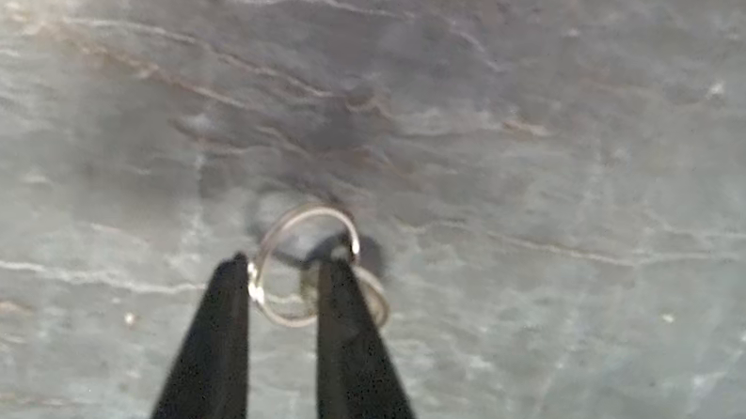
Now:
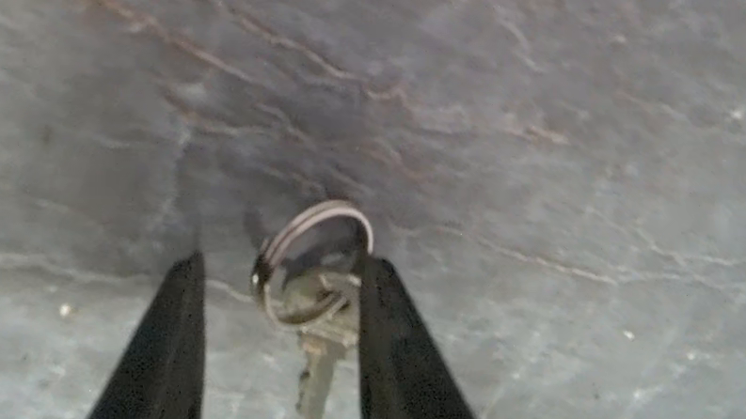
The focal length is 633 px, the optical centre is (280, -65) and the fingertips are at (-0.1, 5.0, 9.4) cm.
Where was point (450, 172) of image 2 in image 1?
[441, 170]
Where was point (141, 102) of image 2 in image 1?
[159, 135]
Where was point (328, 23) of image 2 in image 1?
[300, 51]
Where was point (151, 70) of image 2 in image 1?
[162, 108]
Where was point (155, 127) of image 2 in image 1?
[174, 154]
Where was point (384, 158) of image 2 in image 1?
[377, 163]
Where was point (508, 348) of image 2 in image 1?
[543, 337]
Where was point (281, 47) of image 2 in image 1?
[264, 76]
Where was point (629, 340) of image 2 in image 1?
[671, 323]
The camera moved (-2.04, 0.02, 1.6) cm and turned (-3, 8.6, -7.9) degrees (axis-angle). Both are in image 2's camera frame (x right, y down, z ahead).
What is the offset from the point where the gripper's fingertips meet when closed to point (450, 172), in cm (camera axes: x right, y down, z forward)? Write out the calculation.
Same point in image 1: (441, 170)
Lens distortion: small
Without the rotation = (441, 170) rotated by (3, -8.6, 7.9) degrees = (311, 141)
Parallax in x = 311 - 450 = -139 px
Pixels from centre = 311 - 280 = 31 px
Depth = (focal length · move right - pixels from centre · move ahead) / parallax = (633 · (-2.04) - 31 · 1.6) / (-139) = (-1291.32 - 49.6) / (-139) = -1340.92 / (-139) = 9.6 cm
Right of the camera ≈ 2.6 cm
Down from the camera ≈ 3.4 cm
From the fingertips = (right, down, depth) - fingertips = (2.6, 3.4, 9.6) - (-0.1, 5.0, 9.4) = (2.7, -1.6, 0.2) cm
Between the fingers? maybe
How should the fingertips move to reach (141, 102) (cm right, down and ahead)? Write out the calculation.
Same point in image 1: (159, 135)
Lens distortion: small
Without the rotation = (159, 135) rotated by (3, -8.6, 7.9) degrees = (34, 82)
Parallax in x = 34 - 141 = -107 px
Pixels from centre = 34 - 280 = -246 px
Depth = (focal length · move right - pixels from centre · move ahead) / parallax = (633 · (-2.04) - (-246) · 1.6) / (-107) = (-1291.32 - (-393.6)) / (-107) = -897.72 / (-107) = 8.4 cm
Right of the camera = (x - centre x) · depth / focal length = (141 - 280) · 8.4 / 633 = -1.8 cm
Down from the camera = (y - centre y) · depth / focal length = (102 - (-65)) · 8.4 / 633 = 2.2 cm
From the fingertips = (right, down, depth) - fingertips = (-1.8, 2.2, 8.4) - (-0.1, 5.0, 9.4) = (-1.7, -2.8, -1.0) cm
Between the fingers? no
